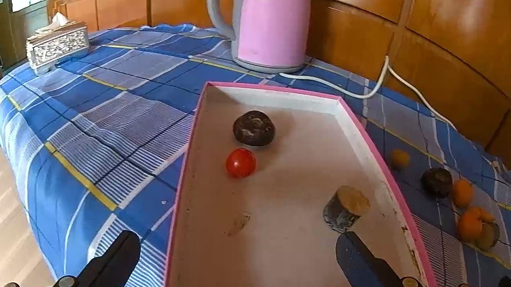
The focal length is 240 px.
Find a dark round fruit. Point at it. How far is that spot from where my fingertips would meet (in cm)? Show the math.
Where the fingertips would meet: at (236, 223), depth ≈ 13.1 cm
Dark round fruit: at (253, 128), depth ≈ 23.4 cm
Forward = object depth − fingertip depth = 23.4 − 13.1 = 10.3 cm
Right of the fingertips ≈ 1.7 cm
Down from the fingertips ≈ -6.9 cm
Straight-line distance = √(forward² + right² + down²) = √(10.3² + 1.7² + (-6.9)²) = 12.5 cm
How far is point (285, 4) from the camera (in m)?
0.32
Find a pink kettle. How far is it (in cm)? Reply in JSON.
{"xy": [270, 11], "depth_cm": 33.1}
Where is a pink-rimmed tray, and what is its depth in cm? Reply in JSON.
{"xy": [181, 202], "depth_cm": 16.5}
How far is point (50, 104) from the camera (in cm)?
29.3
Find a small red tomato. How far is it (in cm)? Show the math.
Pixel: (240, 163)
Edges: (226, 170), (254, 156)
Size in pixels = √((254 − 226)² + (170 − 156)²) = 31 px
Real size ≈ 2.7 cm
Depth = focal length × real size / size in pixels = 240 × 2.7 / 31 = 20.9 cm
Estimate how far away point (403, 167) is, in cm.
24.4
